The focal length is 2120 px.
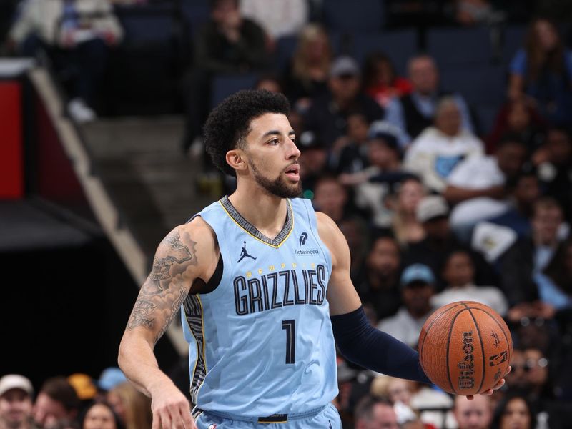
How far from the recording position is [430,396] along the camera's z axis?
14.5 m

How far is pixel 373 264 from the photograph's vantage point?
15.7 m

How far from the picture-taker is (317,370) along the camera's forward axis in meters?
7.63

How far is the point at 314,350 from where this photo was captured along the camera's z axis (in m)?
7.62

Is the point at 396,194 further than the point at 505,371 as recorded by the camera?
Yes

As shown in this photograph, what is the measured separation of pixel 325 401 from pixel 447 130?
10820mm

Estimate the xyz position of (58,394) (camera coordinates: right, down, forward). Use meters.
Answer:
(-1.55, 1.22, 14.45)

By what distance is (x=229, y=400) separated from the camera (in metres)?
7.44

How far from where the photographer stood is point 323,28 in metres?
20.0

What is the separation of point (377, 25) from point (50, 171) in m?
4.01

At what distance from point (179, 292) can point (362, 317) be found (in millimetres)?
1186

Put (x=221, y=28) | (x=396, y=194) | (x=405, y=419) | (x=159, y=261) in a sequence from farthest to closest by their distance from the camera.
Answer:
(x=221, y=28) → (x=396, y=194) → (x=405, y=419) → (x=159, y=261)

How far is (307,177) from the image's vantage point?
17.3m

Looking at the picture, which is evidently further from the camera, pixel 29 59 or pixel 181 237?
pixel 29 59

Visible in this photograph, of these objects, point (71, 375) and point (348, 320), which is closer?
point (348, 320)

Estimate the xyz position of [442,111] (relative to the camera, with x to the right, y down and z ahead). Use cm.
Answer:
(135, -89, 1827)

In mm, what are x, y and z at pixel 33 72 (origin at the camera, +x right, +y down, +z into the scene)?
(-2505, -1407, 21031)

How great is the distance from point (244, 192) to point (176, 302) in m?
0.73

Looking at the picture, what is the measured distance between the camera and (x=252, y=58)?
2016 cm

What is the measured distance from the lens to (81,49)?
20.7 m

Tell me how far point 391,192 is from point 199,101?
9.05 feet

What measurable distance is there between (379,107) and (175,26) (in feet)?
11.6

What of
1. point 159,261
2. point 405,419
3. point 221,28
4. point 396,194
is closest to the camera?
point 159,261
